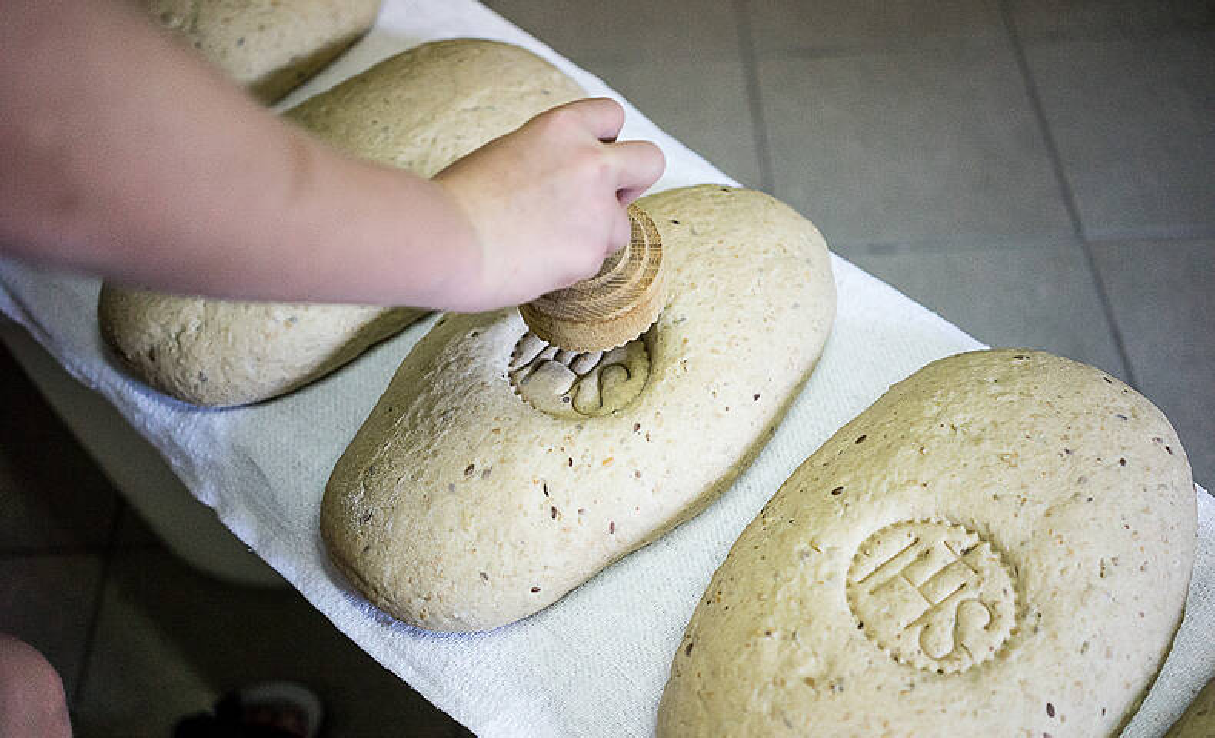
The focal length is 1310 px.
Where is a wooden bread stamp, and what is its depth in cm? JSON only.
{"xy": [606, 297], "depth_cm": 55.2}
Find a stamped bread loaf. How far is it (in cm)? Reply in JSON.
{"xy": [579, 426], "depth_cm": 61.2}
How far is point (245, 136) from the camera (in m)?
0.413
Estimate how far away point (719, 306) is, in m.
0.638
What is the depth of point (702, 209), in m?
0.679
